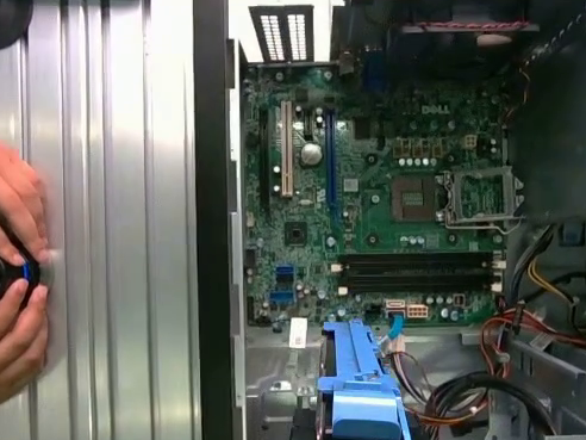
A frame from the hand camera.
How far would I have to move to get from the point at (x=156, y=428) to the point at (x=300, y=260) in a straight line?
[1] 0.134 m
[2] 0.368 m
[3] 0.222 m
[3]
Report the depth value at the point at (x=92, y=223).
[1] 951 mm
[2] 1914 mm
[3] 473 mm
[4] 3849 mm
[3]
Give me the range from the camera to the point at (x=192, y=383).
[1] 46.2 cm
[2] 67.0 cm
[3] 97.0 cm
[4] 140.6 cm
[1]
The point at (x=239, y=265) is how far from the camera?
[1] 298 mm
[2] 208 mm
[1]
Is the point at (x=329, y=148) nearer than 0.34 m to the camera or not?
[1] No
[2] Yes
[1]
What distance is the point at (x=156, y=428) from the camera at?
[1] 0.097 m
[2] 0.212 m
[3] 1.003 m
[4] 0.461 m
[4]
